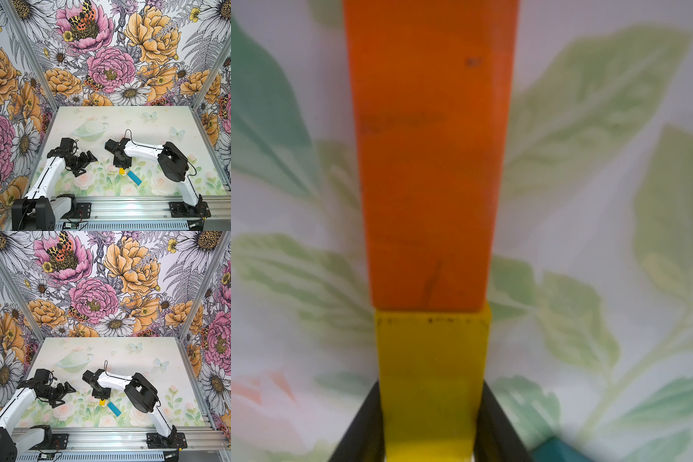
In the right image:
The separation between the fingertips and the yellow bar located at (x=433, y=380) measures 23 mm.
